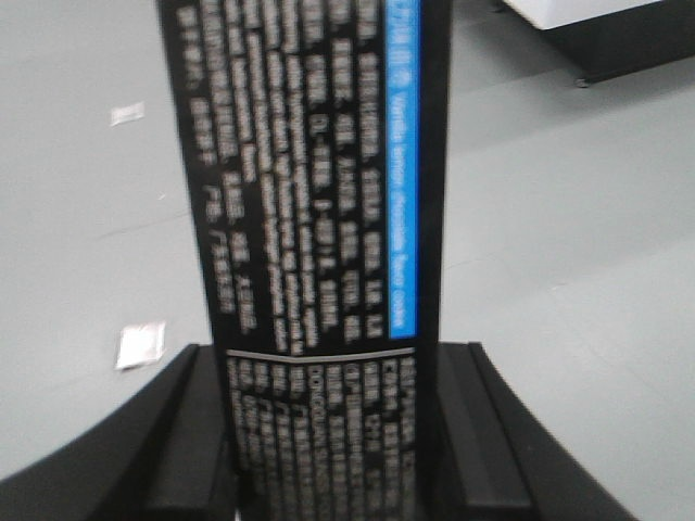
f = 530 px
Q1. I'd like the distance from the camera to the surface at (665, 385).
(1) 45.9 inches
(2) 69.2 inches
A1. (1)

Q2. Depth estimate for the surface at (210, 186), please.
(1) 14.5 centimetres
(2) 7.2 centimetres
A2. (2)

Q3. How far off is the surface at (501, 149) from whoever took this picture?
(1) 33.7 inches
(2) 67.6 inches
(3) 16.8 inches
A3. (2)

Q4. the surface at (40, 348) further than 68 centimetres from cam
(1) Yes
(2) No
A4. (1)

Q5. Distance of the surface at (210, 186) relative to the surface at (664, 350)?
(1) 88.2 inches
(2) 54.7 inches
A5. (2)

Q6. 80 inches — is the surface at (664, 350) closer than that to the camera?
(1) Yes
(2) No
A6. (1)

